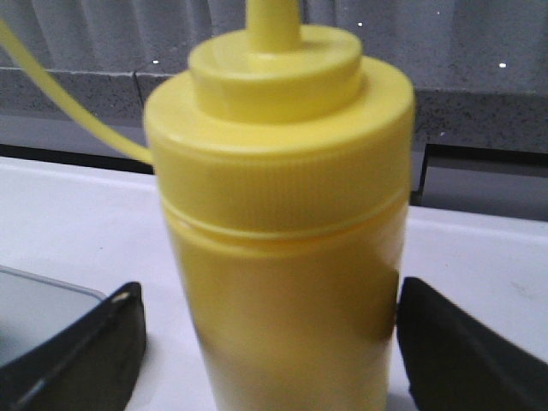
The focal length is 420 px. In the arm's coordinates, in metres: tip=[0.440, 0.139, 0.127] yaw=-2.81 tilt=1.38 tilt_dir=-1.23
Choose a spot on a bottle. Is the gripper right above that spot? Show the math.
Bottle: pixel (280, 136)
Spot straight below the gripper: (282, 311)
Error right in the image ≈ 0.004 m
Error up in the image ≈ -0.013 m, after correcting for the viewing angle (in raw pixels, the point is above the landing spot)
Image right, in the arm's axes = (cos(yaw), sin(yaw)) = (cos(-2.81), sin(-2.81)) = (-0.946, -0.326)
Image up, in the arm's axes = (-sin(yaw), cos(yaw)) = (0.326, -0.946)
Move = error right · image right + error up · image up = 0.004 · (-0.946, -0.326) + (-0.013) · (0.326, -0.946) = (-0.008, 0.011) m
Target = tip + move = (0.440, 0.139) + (-0.008, 0.011) = (0.432, 0.150) m
Length of the move = √((-0.008)² + 0.011²) = 0.014 m
Lined up (within 0.02 m)? 0.014 < 0.02, so yes
